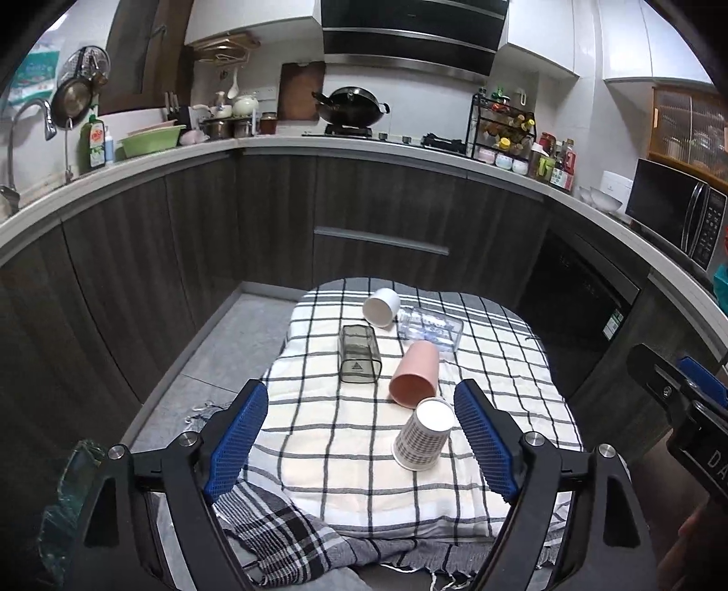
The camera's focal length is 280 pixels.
1. Is the width of the pink cup seen at <415, 373> greater than 3 centimeters? Reply YES or NO.
YES.
2. Which direction on screen, down or up, brings the white cup seen at <381, 307> to the checked cloth seen at <346, 437>?
Down.
3. Robot gripper fingers open to 5.5 centimeters: is the smoky square cup seen at <358, 355> narrow enough to fit between them? Reply YES or NO.
NO.
4. Looking through the camera, how would the pink cup seen at <415, 373> have to move, left/right, up/down and forward/back, to end up at the smoky square cup seen at <358, 355>? I need it in cm.
Left by 8.3 centimeters, up by 0.9 centimeters and forward by 11.3 centimeters.
5. If the robot picked up the patterned paper cup seen at <424, 433>, which way would it have to carry it in the image to reach the white cup seen at <381, 307>, down or up?
Up.
